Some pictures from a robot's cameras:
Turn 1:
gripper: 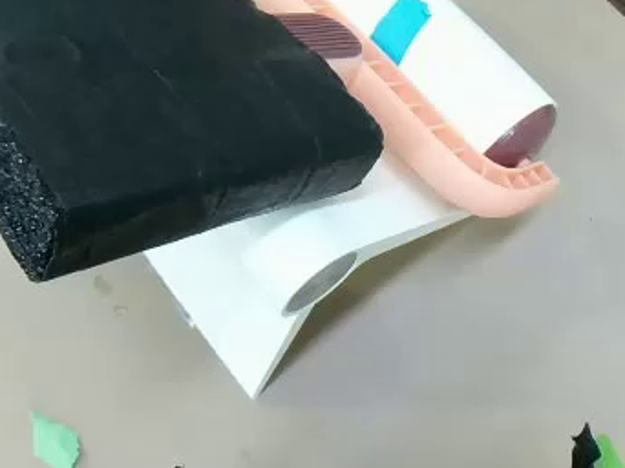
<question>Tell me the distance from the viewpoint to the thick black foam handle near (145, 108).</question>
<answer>12 cm</answer>
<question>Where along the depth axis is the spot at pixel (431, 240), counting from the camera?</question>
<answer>24 cm</answer>
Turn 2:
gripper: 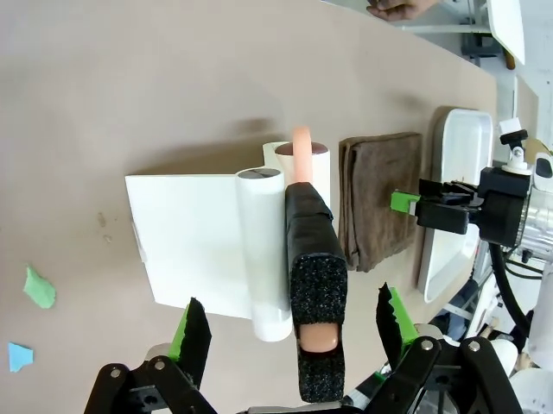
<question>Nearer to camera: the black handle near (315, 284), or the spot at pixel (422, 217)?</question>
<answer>the black handle near (315, 284)</answer>
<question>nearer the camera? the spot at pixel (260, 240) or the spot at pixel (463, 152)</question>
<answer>the spot at pixel (260, 240)</answer>
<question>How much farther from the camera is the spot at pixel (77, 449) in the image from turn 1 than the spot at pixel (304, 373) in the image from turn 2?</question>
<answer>13 cm</answer>
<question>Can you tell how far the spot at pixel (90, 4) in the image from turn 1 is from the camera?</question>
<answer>13 cm</answer>
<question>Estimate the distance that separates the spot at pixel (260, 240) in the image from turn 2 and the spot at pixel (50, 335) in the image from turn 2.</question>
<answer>18 cm</answer>
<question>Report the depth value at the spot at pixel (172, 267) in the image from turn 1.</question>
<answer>25 cm</answer>
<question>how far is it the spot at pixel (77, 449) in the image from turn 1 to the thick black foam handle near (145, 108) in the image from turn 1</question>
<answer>19 cm</answer>
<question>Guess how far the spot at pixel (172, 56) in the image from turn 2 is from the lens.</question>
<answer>19 cm</answer>
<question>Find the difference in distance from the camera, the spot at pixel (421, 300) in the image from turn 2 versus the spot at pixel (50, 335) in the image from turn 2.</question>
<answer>43 cm</answer>
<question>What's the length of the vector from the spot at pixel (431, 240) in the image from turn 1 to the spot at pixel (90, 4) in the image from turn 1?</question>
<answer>15 cm</answer>
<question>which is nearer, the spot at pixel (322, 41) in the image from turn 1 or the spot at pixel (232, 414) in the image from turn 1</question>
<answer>the spot at pixel (322, 41) in the image from turn 1</answer>
